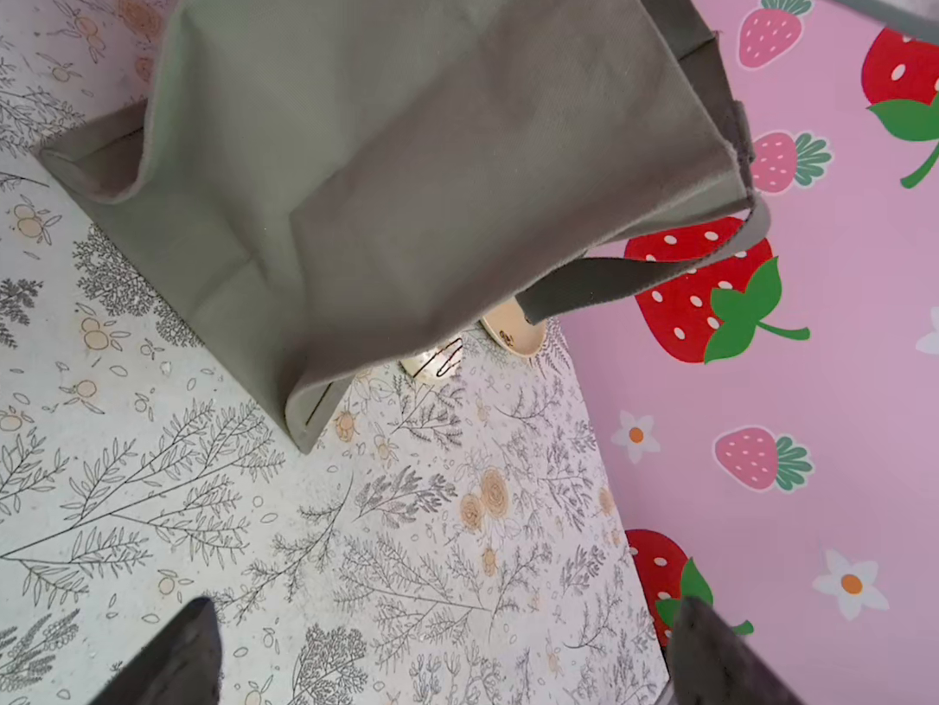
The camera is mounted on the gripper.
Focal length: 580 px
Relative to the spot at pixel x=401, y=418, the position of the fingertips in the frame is lower.
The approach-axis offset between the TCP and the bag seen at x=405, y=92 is 8.1 inches.
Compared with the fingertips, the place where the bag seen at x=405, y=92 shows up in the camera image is higher.
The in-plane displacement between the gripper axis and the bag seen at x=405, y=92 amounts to 0.8 inches to the left and 1.8 inches up.
